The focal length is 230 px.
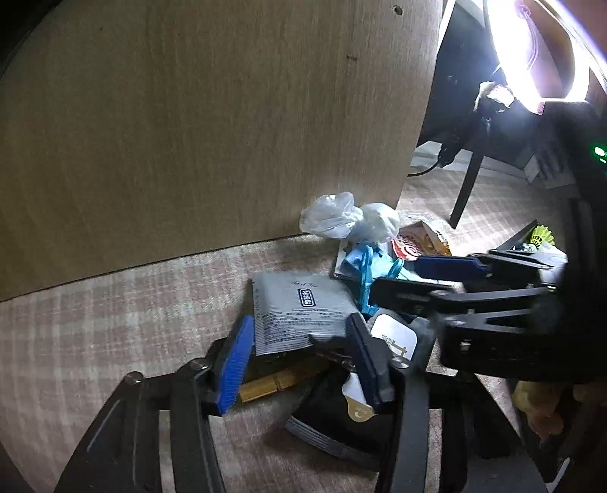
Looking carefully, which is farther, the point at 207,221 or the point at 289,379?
the point at 207,221

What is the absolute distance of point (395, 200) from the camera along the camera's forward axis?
21.9cm

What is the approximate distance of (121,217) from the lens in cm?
13.2

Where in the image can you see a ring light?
(531, 57)

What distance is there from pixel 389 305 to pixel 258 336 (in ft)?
0.251

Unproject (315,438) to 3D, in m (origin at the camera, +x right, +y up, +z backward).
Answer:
(0.010, -0.115, -0.114)

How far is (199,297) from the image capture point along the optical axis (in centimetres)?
16.4

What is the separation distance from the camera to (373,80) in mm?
125

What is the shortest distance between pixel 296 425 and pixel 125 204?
0.610ft

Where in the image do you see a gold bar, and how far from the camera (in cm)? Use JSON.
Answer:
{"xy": [281, 379], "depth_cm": 13.0}

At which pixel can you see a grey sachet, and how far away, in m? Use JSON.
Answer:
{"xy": [300, 307], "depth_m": 0.144}

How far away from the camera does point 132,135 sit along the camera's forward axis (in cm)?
10.0

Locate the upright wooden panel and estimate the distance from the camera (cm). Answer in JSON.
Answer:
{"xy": [228, 133], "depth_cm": 12.6}

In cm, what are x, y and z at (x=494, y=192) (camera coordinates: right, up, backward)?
(43.3, 14.3, -37.1)

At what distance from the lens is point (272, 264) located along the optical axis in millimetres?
190

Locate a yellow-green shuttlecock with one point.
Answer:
(543,237)

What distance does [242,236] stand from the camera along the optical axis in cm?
18.8

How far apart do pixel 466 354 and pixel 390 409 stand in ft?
0.111

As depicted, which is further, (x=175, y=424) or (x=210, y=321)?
(x=210, y=321)

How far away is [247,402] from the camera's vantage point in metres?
0.128

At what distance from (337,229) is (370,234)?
0.097 feet

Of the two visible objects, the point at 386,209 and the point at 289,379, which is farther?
the point at 386,209
